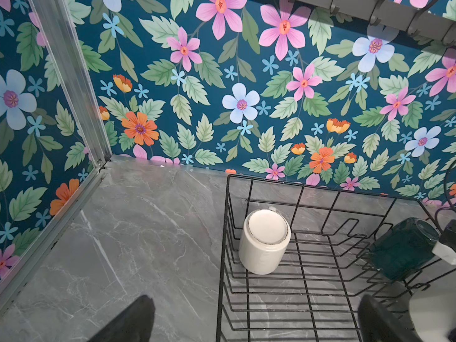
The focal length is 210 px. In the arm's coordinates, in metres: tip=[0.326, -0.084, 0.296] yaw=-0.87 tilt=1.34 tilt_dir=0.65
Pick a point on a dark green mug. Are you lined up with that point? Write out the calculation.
Dark green mug: pixel (402, 248)
Where the gripper would land if lowered vertically: below the picture
Error right in the picture ≈ 0.316 m
Error up in the picture ≈ 0.189 m
Picture right, in the arm's axes = (cos(yaw), sin(yaw)) = (cos(-0.87), sin(-0.87)) = (0.645, -0.764)
Picture up, in the arm's axes = (-sin(yaw), cos(yaw)) = (0.764, 0.645)
Move = error right × picture right + error up × picture up = 0.316 × (0.645, -0.764) + 0.189 × (0.764, 0.645) = (0.348, -0.120) m
Goal = tip + move = (0.326, -0.084) + (0.348, -0.120) = (0.674, -0.204) m
Length of the move = √(0.348² + (-0.120)²) = 0.368 m
Lined up (within 0.02 m)? 0.368 ≥ 0.02, so no
